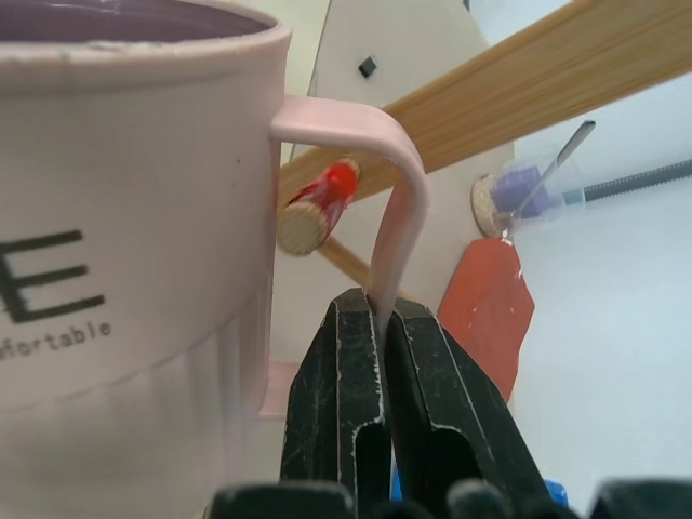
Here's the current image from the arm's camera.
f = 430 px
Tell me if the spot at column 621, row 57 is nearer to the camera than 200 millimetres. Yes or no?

yes

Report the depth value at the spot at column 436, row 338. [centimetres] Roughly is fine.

Approximately 7 centimetres.

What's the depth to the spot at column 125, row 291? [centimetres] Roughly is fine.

Roughly 6 centimetres.

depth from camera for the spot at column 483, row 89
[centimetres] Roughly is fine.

Roughly 12 centimetres.

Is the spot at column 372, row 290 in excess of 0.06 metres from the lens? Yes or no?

yes

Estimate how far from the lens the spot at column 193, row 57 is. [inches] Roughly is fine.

The depth is 2 inches.

